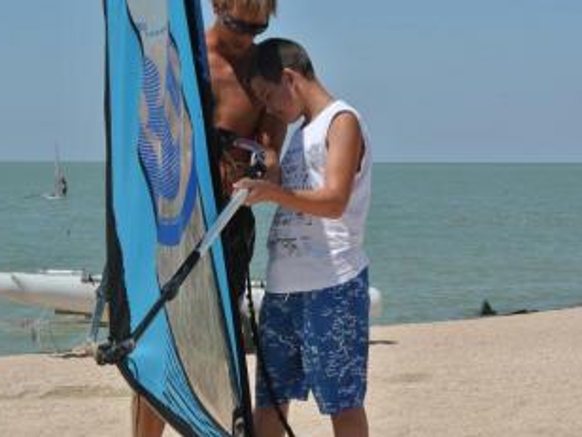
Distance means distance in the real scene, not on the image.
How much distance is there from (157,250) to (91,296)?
40.4 ft

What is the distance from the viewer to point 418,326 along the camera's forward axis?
1427 centimetres

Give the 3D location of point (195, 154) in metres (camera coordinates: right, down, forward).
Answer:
(-0.27, -0.18, 3.54)

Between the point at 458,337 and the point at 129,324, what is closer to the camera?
the point at 129,324

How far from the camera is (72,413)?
7.40 m

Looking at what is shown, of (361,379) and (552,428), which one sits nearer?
(361,379)

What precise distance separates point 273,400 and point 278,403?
0.08 feet

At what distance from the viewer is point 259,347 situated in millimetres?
4100

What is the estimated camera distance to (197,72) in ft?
11.2

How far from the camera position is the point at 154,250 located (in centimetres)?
366

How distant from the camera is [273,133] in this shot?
13.8 feet

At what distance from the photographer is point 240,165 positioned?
4.00 metres

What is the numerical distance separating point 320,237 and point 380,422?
3.20 metres

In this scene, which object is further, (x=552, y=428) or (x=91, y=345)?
(x=552, y=428)

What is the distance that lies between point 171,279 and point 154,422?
0.97 meters

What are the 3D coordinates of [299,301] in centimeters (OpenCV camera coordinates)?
(3, 26, 397)

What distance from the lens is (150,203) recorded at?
146 inches

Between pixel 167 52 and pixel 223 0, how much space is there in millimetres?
543

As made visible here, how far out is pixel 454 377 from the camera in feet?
27.8

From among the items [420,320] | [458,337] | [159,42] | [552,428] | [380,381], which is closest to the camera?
[159,42]

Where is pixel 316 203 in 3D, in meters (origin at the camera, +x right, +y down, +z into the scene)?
(0.07, -0.04, 3.67)

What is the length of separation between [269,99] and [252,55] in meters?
0.23

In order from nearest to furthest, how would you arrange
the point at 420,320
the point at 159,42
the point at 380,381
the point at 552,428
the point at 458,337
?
the point at 159,42 < the point at 552,428 < the point at 380,381 < the point at 458,337 < the point at 420,320
